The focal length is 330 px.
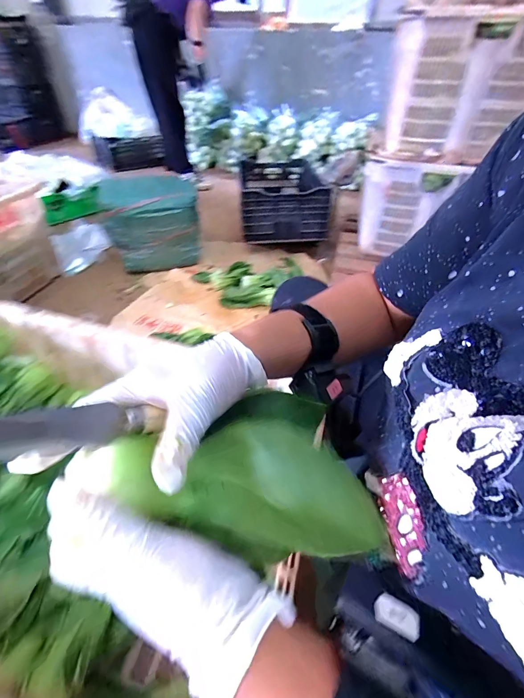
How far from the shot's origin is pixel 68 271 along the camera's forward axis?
4.452 ft

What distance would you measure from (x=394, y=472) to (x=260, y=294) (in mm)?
1060

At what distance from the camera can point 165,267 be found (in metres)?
1.433

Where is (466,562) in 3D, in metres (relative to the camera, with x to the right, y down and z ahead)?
(0.091, 0.095, 0.147)

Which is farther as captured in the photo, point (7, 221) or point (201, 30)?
point (201, 30)

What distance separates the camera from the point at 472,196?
26.1 cm

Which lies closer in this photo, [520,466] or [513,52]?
[520,466]

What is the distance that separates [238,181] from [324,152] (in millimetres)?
642

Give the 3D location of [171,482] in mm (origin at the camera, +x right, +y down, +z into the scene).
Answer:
(-50, 74, 182)

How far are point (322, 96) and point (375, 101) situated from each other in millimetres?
366

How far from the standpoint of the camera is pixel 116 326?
3.664 ft

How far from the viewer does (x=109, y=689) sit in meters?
0.498

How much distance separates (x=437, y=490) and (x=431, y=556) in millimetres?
34

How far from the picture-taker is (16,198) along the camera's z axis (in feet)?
3.494

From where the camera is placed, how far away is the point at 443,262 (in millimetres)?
285

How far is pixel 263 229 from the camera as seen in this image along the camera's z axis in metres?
1.442

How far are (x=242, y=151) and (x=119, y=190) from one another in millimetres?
1658

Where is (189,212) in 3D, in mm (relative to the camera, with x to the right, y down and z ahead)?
(-290, -548, 1323)

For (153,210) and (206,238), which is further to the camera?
(206,238)

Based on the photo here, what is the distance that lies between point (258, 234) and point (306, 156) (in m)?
1.342

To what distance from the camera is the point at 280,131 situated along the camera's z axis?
243.3 cm

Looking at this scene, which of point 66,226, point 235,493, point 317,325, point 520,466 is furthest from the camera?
point 66,226

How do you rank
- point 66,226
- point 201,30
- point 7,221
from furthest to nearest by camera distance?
point 201,30
point 66,226
point 7,221
